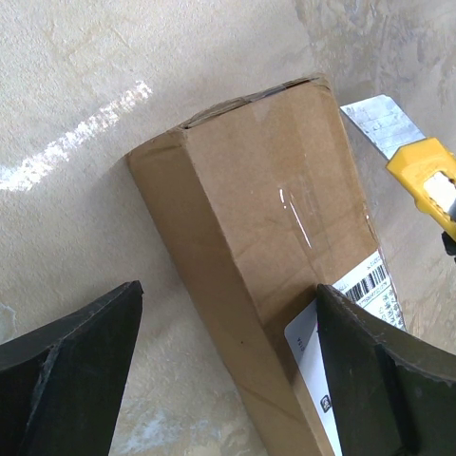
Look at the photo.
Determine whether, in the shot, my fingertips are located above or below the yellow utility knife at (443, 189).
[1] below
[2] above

1

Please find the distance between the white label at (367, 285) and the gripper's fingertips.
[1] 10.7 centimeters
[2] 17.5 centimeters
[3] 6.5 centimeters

3

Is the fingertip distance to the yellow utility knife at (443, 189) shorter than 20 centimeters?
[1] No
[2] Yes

2

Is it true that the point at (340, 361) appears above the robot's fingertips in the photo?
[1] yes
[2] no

2

